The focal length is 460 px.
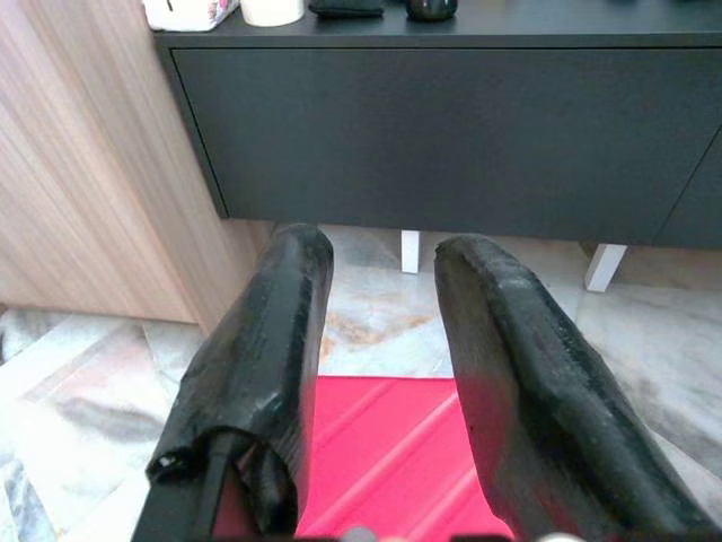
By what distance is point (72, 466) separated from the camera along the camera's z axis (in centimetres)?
79.0

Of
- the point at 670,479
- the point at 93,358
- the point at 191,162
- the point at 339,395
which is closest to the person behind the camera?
the point at 670,479

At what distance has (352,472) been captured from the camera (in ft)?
1.040

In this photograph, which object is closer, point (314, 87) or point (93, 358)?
point (314, 87)

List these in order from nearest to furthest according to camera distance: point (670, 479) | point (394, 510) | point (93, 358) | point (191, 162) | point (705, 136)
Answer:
point (670, 479) < point (394, 510) < point (705, 136) < point (191, 162) < point (93, 358)

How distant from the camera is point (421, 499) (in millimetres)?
299

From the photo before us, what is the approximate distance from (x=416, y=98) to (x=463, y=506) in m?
0.521

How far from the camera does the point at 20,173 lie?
649 millimetres

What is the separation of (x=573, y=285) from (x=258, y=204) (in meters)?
0.687

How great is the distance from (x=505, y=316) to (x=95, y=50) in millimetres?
652

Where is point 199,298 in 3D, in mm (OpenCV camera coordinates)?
(-289, 60, 830)

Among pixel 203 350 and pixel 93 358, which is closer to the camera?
pixel 203 350

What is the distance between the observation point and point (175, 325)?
98.4 cm

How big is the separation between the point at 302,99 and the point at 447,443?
1.728 feet

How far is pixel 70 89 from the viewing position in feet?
1.739

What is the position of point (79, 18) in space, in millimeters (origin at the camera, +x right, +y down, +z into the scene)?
(-322, -288, 525)

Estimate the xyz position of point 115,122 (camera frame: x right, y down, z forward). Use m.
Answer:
(-0.317, -0.189, 0.592)

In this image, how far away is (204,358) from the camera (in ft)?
0.211

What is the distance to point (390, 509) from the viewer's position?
0.974 ft

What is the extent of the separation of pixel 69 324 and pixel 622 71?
1.139 metres

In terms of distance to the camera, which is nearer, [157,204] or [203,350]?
[203,350]

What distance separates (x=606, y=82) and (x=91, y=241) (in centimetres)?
79.6

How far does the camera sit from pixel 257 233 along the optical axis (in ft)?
3.448
